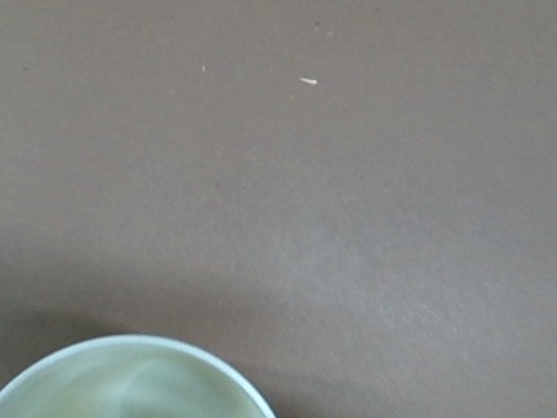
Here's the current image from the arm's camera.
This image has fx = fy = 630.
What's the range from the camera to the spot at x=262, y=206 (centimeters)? 22.1
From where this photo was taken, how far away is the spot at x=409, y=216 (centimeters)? 22.4
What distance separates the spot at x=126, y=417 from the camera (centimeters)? 19.1
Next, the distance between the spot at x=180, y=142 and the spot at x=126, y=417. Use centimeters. 9.3
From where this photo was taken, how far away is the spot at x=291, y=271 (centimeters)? 21.9
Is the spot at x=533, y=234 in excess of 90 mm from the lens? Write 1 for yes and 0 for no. 1
